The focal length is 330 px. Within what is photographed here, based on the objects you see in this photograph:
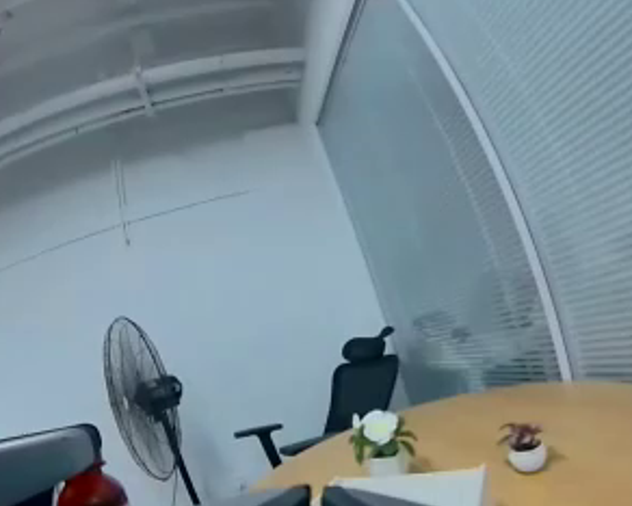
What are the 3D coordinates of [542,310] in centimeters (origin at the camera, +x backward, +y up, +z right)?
(-80.6, -13.8, 64.3)

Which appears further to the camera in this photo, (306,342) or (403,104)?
(306,342)

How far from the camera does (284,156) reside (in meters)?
2.328

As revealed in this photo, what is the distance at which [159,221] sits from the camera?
6.778ft

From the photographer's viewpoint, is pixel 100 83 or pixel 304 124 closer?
pixel 100 83

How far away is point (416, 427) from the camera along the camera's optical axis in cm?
78.7

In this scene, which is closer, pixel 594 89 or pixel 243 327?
pixel 594 89

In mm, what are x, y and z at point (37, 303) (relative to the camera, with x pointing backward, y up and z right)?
(-1778, -245, -1837)

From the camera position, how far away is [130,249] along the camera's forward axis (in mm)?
1980

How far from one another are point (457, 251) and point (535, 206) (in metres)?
0.385

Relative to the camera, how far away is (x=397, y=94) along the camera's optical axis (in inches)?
50.43

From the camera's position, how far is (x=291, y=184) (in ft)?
7.398

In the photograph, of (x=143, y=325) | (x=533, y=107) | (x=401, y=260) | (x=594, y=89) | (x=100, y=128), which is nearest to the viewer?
(x=594, y=89)

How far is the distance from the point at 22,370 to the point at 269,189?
2043 mm

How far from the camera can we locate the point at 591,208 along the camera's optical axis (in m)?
0.631

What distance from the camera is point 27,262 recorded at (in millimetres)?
1857

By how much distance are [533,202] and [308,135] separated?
180.6 centimetres

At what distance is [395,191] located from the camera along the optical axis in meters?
1.470

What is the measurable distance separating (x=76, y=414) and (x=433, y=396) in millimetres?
2114

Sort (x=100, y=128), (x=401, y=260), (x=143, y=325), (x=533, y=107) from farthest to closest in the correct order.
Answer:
(x=100, y=128) → (x=143, y=325) → (x=401, y=260) → (x=533, y=107)

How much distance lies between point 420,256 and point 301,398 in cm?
109.6

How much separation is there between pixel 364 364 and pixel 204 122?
2051mm

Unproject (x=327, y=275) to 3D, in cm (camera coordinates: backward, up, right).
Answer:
(-205.7, -14.0, 7.5)
